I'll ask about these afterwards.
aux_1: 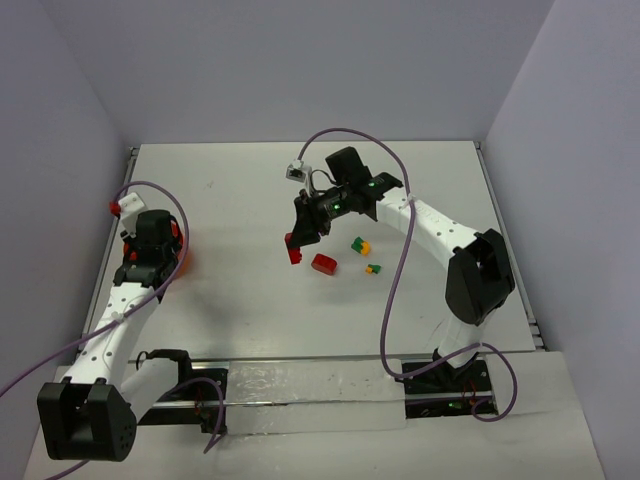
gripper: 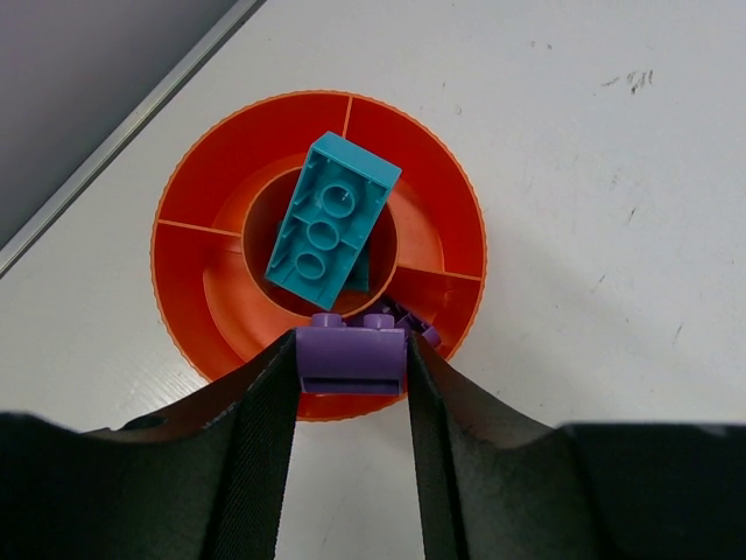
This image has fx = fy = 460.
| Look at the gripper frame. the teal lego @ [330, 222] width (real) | 1.2 in |
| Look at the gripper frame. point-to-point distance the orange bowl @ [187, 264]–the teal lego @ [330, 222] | 3.7 in |
